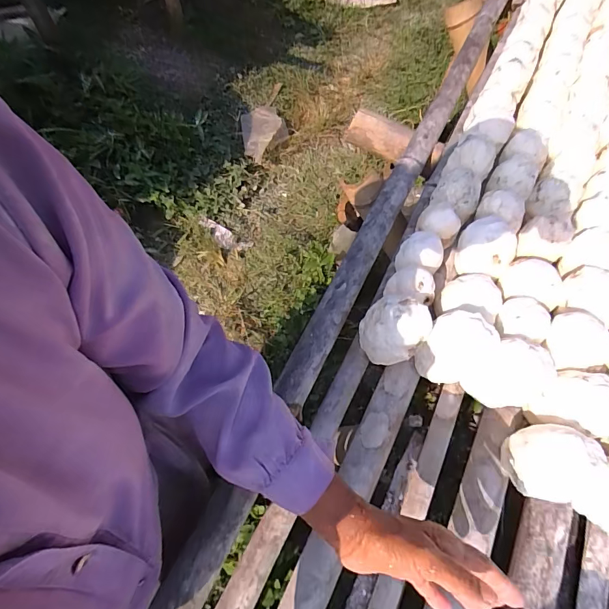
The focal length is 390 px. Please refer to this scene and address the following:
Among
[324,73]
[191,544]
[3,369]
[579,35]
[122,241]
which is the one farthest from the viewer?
[324,73]

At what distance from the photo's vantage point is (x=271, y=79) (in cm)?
158.8

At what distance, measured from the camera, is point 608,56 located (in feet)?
2.455

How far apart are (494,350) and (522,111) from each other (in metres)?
0.491

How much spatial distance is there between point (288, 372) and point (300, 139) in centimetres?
126.0

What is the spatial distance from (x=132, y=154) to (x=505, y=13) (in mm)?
1137

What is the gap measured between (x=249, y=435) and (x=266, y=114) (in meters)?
1.479

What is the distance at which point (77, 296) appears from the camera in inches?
8.28

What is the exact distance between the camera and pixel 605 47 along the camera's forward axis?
76.2cm

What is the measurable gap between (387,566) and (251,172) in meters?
1.376

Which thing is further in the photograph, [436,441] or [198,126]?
[198,126]

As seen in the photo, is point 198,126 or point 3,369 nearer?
point 3,369

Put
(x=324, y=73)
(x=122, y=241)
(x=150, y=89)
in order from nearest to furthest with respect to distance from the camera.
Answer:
(x=122, y=241) → (x=150, y=89) → (x=324, y=73)

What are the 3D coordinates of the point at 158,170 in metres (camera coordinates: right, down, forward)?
(-0.504, -0.465, 1.323)

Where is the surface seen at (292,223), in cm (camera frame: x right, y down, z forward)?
(-4.7, -30.5, 144.9)

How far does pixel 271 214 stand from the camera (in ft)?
4.773

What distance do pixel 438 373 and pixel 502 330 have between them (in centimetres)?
10.6

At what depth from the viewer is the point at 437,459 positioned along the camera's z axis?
518 millimetres

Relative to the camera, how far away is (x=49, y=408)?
19.3cm

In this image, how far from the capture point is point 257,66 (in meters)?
1.551

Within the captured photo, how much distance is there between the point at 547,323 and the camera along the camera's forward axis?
0.525 m

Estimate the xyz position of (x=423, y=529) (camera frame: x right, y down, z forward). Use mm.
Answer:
(101, 190, 340)

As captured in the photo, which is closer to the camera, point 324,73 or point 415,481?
point 415,481
